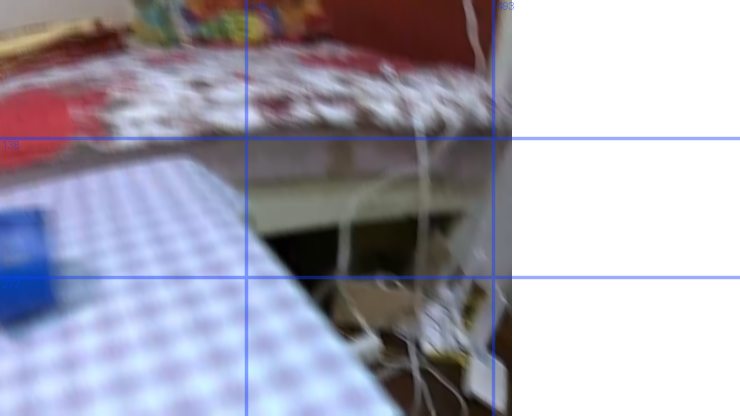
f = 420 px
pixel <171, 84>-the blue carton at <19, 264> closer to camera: The blue carton at <19, 264>.
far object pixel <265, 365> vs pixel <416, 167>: Pixel <416, 167>.
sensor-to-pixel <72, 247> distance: 34.0 centimetres.
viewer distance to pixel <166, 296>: 28.4 centimetres.
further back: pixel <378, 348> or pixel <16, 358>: Pixel <378, 348>.
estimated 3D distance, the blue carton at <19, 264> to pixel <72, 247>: 11.1 centimetres.
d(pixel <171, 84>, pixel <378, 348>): 61.3 centimetres.
